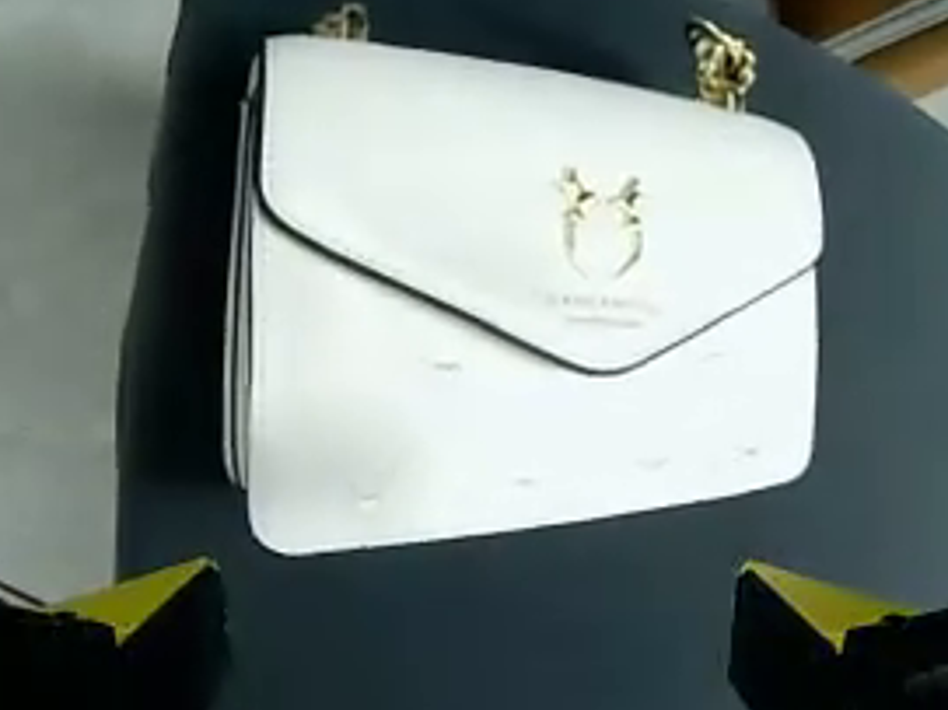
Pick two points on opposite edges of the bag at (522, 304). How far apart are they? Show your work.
Real span ~ 13.0 cm
Edge pixels: (516, 529), (530, 68)
Span in pixels = sqrt((530 - 516)**2 + (529 - 68)**2) = 461 px
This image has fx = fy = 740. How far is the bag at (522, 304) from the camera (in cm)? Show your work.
Distance = focal length * real span / span in pixels = 740 * 13.0 / 461 = 20.9 cm
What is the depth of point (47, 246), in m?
0.799
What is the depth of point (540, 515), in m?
0.204
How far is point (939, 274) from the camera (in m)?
0.421
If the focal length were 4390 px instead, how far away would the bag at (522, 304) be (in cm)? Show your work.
Distance = focal length * real span / span in pixels = 4390 * 13.0 / 461 = 123.8 cm
